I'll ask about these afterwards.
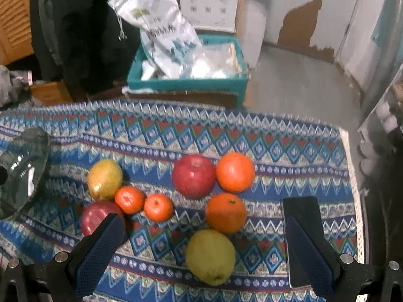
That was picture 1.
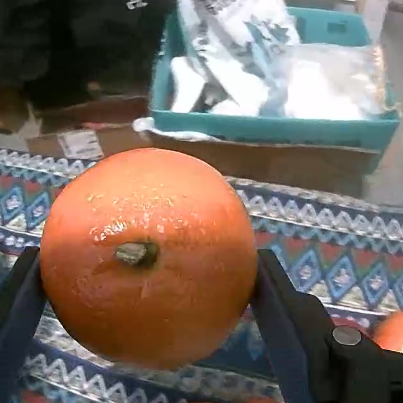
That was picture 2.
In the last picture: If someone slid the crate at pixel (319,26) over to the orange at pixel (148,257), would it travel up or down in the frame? down
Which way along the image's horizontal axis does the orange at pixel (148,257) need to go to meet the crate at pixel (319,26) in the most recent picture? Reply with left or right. right
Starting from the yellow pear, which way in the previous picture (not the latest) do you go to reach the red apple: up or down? up
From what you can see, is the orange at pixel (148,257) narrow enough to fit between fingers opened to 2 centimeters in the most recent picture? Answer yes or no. no
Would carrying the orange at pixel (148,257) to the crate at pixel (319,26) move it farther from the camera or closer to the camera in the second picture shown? farther
